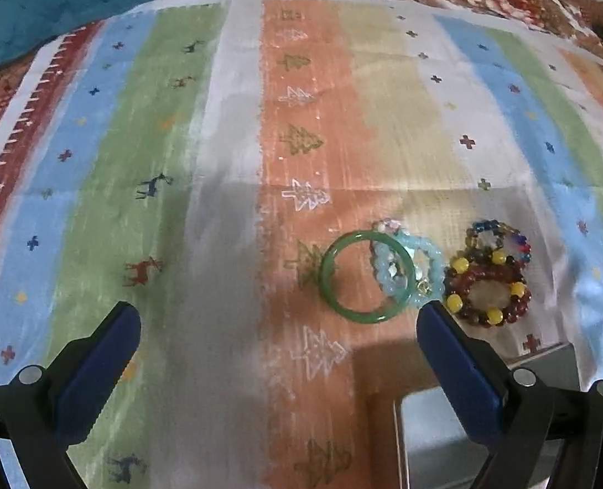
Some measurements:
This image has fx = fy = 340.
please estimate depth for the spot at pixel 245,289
about 254 millimeters
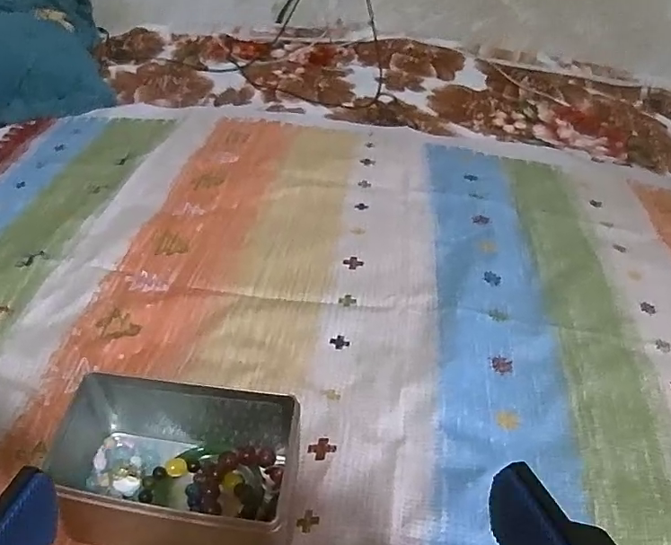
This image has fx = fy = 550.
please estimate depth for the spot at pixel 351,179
about 703 millimeters
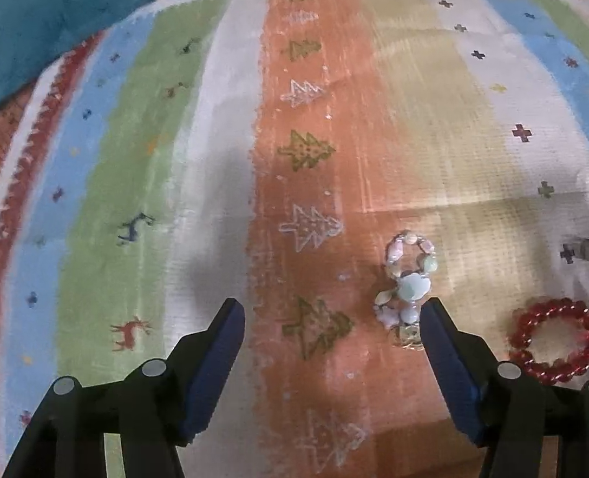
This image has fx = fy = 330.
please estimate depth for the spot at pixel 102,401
about 69 millimeters
